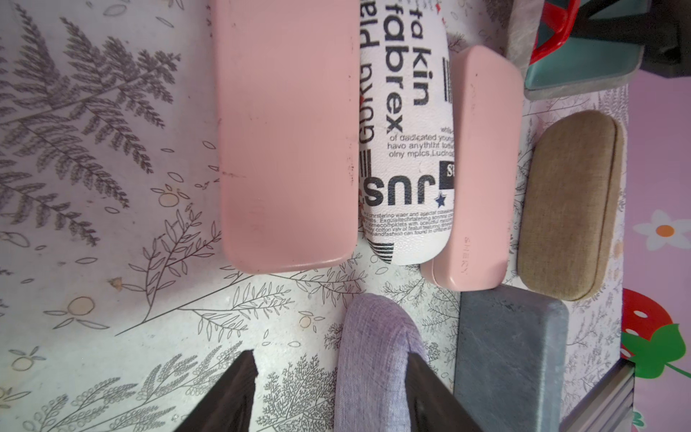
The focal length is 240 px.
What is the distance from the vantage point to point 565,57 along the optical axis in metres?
0.201

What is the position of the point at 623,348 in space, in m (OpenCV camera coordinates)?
(0.497, 0.203, 0.419)

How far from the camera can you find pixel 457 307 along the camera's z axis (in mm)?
218

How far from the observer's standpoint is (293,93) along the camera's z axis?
0.363 feet

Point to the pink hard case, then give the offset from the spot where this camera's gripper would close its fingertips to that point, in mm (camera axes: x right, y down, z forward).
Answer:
(483,168), offset (104, -87, 78)

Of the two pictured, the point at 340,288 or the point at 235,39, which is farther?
the point at 340,288

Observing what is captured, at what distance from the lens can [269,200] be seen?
11.0 cm

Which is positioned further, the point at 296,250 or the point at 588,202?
the point at 588,202

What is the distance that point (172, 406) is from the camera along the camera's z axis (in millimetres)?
125

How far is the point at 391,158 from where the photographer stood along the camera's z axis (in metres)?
0.138

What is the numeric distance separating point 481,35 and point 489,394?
0.276 meters

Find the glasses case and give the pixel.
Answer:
(583, 74)

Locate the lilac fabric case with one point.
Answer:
(373, 337)

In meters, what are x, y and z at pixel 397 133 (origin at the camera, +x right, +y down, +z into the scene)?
(0.034, -0.047, 0.136)

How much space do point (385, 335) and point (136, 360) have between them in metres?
0.122

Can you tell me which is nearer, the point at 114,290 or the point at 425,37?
the point at 114,290

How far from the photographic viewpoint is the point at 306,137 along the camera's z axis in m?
0.115

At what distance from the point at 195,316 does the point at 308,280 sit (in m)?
0.063

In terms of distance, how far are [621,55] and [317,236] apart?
25.6cm

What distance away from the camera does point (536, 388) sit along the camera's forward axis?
161mm
